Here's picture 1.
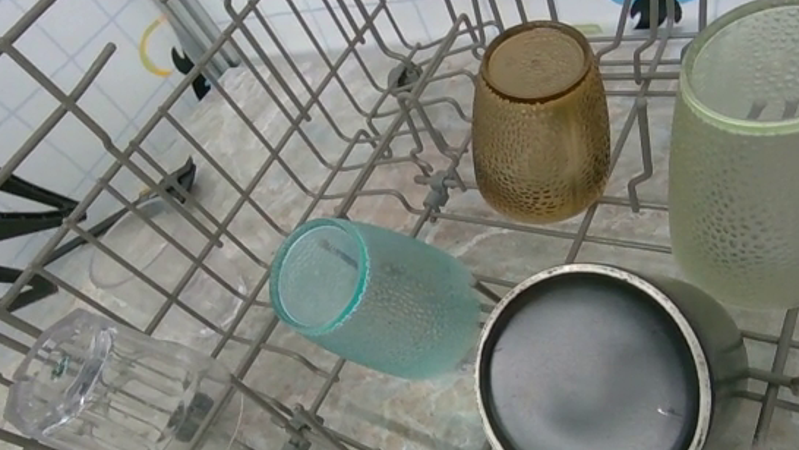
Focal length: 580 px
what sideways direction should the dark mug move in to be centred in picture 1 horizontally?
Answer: left
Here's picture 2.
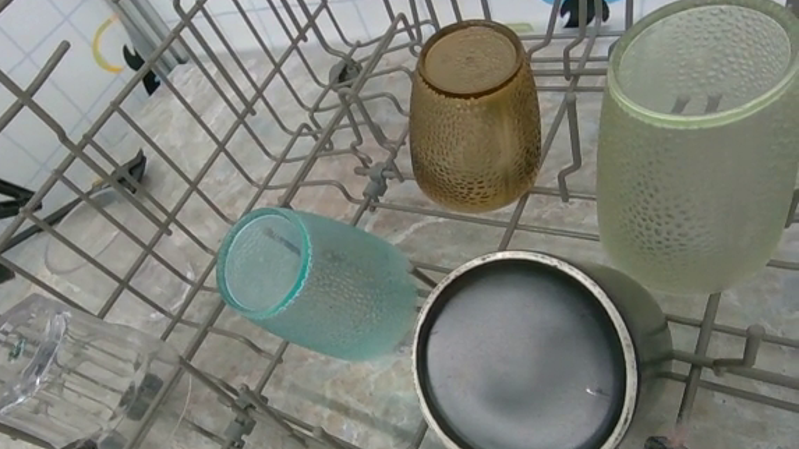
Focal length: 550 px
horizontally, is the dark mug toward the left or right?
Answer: right
